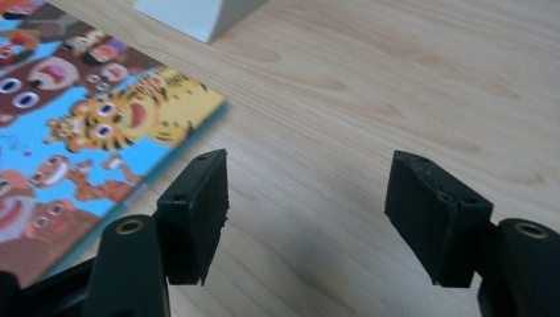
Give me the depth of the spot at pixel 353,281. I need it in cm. I'd say 12.3 cm.
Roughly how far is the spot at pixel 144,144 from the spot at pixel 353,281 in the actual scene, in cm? About 11.9 cm, straight-line.
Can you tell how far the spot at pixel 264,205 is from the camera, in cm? 14.0 cm or so.
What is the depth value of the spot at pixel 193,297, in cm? Estimated at 11.8 cm.
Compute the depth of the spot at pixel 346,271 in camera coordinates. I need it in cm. Roughly 12.5 cm from the viewpoint.
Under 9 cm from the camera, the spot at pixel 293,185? No.
